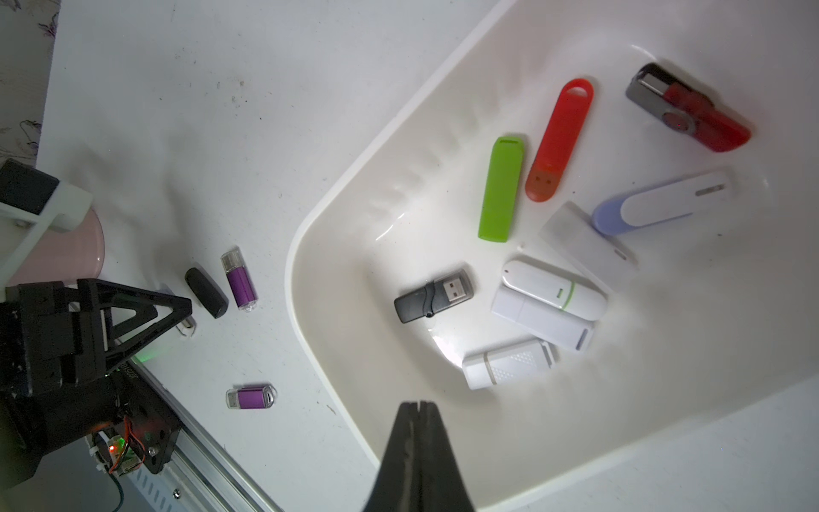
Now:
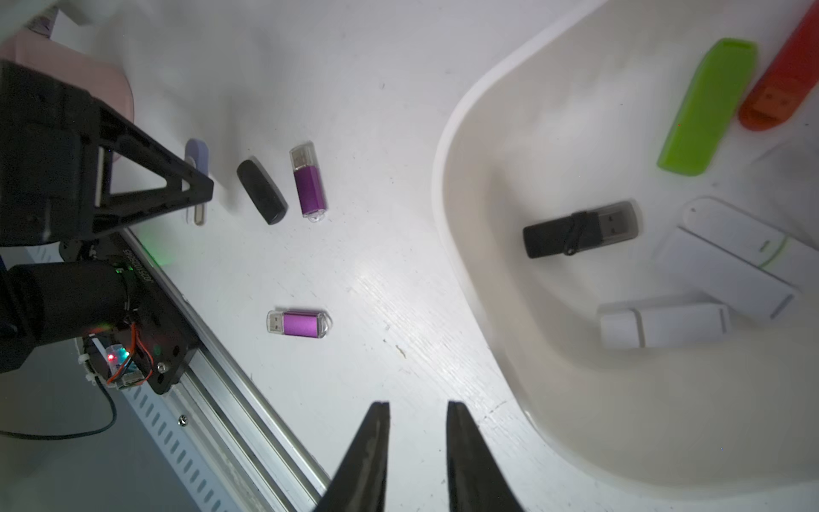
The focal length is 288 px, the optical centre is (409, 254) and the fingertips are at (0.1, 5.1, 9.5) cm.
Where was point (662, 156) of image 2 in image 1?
[479, 230]
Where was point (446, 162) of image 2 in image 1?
[292, 286]
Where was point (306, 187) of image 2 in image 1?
[238, 284]
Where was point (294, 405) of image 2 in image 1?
[261, 467]
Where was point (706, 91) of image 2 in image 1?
[494, 180]
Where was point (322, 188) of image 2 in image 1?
[250, 282]
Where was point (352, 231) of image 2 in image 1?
[279, 314]
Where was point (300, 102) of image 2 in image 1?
[224, 215]
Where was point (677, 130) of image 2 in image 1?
[481, 211]
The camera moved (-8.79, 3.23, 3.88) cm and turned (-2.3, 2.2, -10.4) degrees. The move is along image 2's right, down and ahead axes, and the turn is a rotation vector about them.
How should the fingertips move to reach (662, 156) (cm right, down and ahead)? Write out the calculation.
In image 1: (479, 230)
Lens distortion: small
Without the rotation = (479, 230) rotated by (2.3, -2.2, 10.4) degrees = (472, 231)
Parallax in x = 472 - 662 = -190 px
Pixels from centre = 472 - 409 = 63 px
Depth = (focal length · move right - pixels from centre · move ahead) / parallax = (288 · (-8.79) - 63 · 3.88) / (-190) = (-2531.52 - 244.44) / (-190) = -2775.96 / (-190) = 14.6 cm
Right of the camera ≈ 12.8 cm
Down from the camera ≈ -4.6 cm
Offset = (right, down, depth) - fingertips = (12.8, -4.6, 14.6) - (0.1, 5.1, 9.5) = (12.7, -9.7, 5.1) cm
Between the fingers? no
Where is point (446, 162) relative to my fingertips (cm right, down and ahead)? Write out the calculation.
In image 1: (292, 286)
Lens distortion: small
Without the rotation = (292, 286) rotated by (2.3, -2.2, 10.4) degrees = (276, 252)
Parallax in x = 276 - 446 = -170 px
Pixels from centre = 276 - 409 = -133 px
Depth = (focal length · move right - pixels from centre · move ahead) / parallax = (288 · (-8.79) - (-133) · 3.88) / (-170) = (-2531.52 - (-516.04)) / (-170) = -2015.48 / (-170) = 11.9 cm
Right of the camera ≈ 1.5 cm
Down from the camera ≈ -3.5 cm
Offset = (right, down, depth) - fingertips = (1.5, -3.5, 11.9) - (0.1, 5.1, 9.5) = (1.4, -8.6, 2.4) cm
Between the fingers? no
